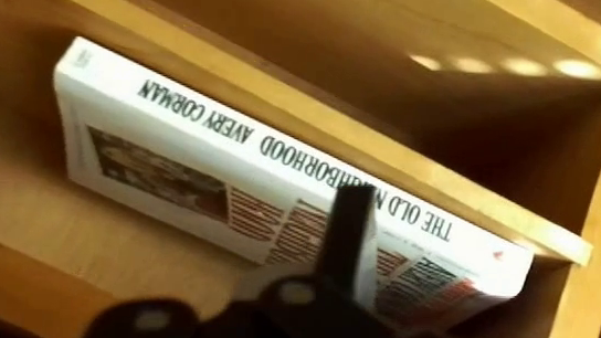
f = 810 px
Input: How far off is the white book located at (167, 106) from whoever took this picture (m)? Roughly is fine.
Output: It's roughly 0.29 metres from the lens.
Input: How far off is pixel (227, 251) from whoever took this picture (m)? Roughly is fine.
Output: It's roughly 0.40 metres from the lens.
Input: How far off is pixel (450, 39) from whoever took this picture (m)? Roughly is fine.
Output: It's roughly 0.35 metres from the lens.
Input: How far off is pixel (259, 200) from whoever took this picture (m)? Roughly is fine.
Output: It's roughly 0.31 metres from the lens.
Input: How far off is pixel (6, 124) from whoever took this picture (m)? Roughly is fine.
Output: It's roughly 0.40 metres from the lens.
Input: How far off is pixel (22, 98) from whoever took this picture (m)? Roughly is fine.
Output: It's roughly 0.38 metres from the lens.
